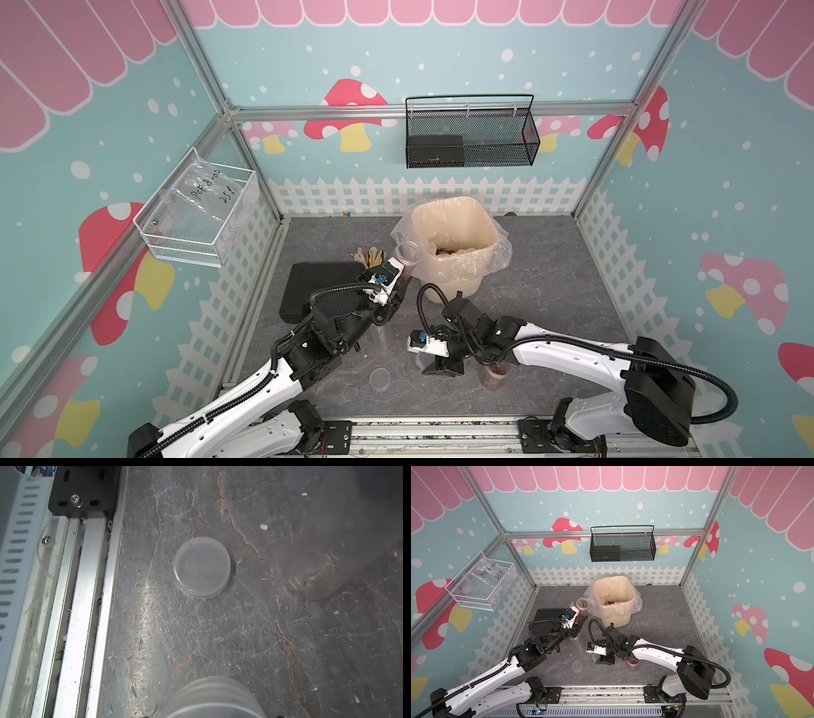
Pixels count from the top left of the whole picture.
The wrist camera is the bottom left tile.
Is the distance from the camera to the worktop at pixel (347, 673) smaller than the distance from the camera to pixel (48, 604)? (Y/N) Y
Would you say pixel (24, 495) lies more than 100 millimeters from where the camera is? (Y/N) Y
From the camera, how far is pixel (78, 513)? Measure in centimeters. around 25.4 centimeters
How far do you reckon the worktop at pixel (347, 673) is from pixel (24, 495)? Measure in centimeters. around 38.2 centimeters
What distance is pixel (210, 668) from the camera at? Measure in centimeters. around 19.1 centimeters
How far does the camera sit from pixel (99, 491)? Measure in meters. around 0.256 meters
